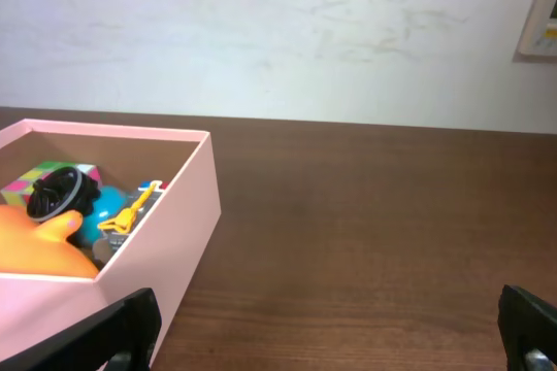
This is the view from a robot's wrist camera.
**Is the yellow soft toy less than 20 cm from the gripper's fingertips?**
No.

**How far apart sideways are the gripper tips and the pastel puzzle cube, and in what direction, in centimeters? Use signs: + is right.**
-27.7

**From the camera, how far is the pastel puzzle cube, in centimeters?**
30.1

